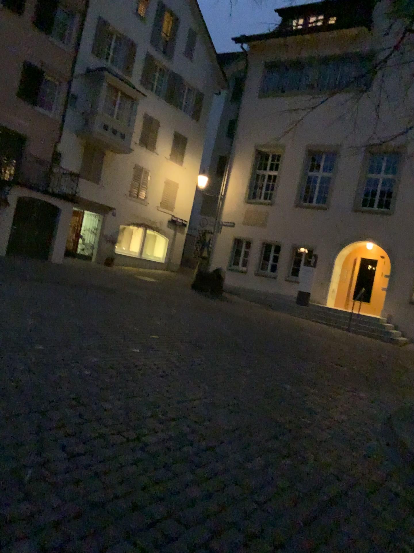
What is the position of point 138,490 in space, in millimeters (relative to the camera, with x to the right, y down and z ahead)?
(-361, 1162, 2424)

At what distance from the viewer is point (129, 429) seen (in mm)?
3219

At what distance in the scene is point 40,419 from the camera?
122 inches

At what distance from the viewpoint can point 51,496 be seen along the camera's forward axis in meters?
2.20

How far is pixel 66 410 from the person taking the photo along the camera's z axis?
131 inches

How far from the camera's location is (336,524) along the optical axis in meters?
2.49

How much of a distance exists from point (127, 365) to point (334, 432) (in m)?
2.20

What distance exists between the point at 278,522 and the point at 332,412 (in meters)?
2.59

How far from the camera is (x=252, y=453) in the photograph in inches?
128

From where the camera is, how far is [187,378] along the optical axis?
4.95m

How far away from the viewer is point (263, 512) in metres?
2.47

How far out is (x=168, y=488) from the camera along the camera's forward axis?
8.22 ft

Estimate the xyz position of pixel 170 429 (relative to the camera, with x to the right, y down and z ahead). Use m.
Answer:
(-0.27, 1.17, 3.38)

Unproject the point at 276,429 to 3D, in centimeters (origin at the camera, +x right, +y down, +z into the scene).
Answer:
(59, 134, 387)
